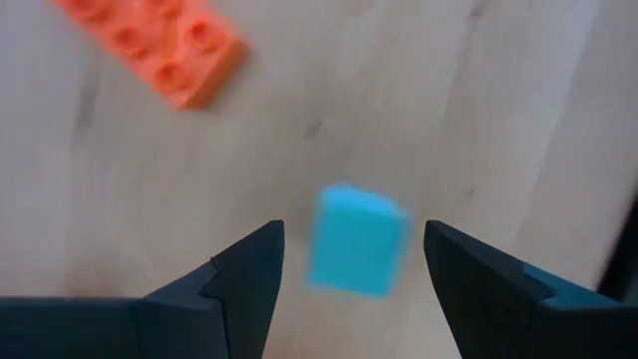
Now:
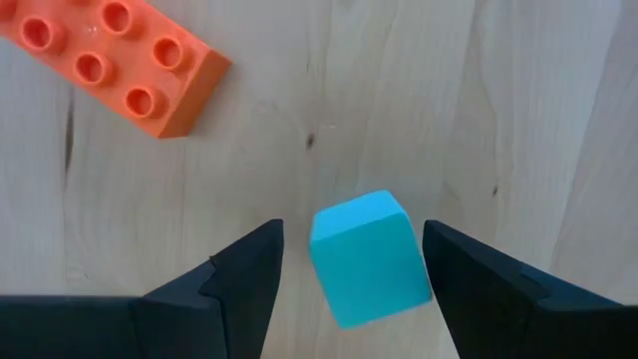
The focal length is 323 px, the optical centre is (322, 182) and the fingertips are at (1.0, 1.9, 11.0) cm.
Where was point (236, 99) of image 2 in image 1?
[250, 83]
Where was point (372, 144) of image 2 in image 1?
[367, 138]
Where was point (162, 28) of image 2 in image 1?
[200, 12]
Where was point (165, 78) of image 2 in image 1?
[193, 57]
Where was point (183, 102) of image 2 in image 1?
[206, 80]
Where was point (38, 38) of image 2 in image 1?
[82, 6]
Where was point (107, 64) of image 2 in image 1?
[144, 38]
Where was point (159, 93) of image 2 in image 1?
[186, 69]
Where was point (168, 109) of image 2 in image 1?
[192, 84]
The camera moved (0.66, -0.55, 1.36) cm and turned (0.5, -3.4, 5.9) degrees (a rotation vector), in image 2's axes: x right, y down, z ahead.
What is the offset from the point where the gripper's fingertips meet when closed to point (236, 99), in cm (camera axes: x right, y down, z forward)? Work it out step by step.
Same point in image 1: (250, 83)
Lens distortion: small
With the camera's turn undone = (250, 83) rotated by (-0.5, 3.4, -5.9) degrees = (261, 94)
Parallax in x = 261 − 236 = 25 px
Pixels from centre = 261 − 322 = -61 px
Depth = (focal length × move right − pixels from centre × move ahead) ÷ parallax = (323 × 0.66 − (-61) × 1.36) ÷ 25 = (213.18 − (-82.96)) ÷ 25 = 296.14 ÷ 25 = 11.8 cm
Right of the camera = (x − centre x) × depth ÷ focal length = (236 − 322) × 11.8 ÷ 323 = -3.1 cm
Down from the camera = (y − centre y) × depth ÷ focal length = (99 − 182) × 11.8 ÷ 323 = -3.0 cm
Offset = (right, down, depth) − fingertips = (-3.1, -3.0, 11.8) − (1.0, 1.9, 11.0) = (-4.1, -4.9, 0.8) cm
Would the fingertips close on that exact spot? no
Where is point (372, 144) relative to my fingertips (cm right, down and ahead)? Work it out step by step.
Same point in image 1: (367, 138)
Lens distortion: small
With the camera's turn undone = (367, 138) rotated by (-0.5, 3.4, -5.9) degrees = (382, 135)
Parallax in x = 382 − 372 = 10 px
Pixels from centre = 382 − 322 = 60 px
Depth = (focal length × move right − pixels from centre × move ahead) ÷ parallax = (323 × 0.66 − 60 × 1.36) ÷ 10 = (213.18 − 81.6) ÷ 10 = 131.58 ÷ 10 = 13.2 cm
Right of the camera = (x − centre x) × depth ÷ focal length = (372 − 322) × 13.2 ÷ 323 = 2.0 cm
Down from the camera = (y − centre y) × depth ÷ focal length = (144 − 182) × 13.2 ÷ 323 = -1.6 cm
Offset = (right, down, depth) − fingertips = (2.0, -1.6, 13.2) − (1.0, 1.9, 11.0) = (1.0, -3.5, 2.2) cm
Would the fingertips close on that exact spot? no
